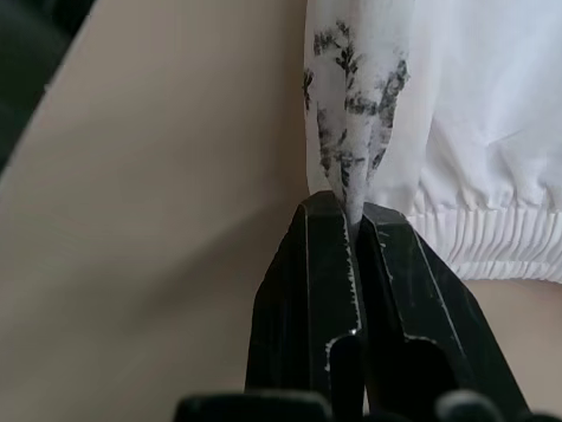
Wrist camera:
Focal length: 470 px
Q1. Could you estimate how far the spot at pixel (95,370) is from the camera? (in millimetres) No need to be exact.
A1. 112 mm

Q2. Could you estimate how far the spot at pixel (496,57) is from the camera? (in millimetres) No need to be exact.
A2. 98 mm

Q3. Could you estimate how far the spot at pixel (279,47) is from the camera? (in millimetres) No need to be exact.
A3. 106 mm

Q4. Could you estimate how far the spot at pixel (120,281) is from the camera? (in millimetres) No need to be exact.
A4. 109 mm

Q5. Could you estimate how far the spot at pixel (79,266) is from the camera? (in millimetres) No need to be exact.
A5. 107 mm

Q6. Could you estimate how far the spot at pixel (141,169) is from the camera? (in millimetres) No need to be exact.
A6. 105 mm

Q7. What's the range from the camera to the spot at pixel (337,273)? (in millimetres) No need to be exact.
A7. 67 mm

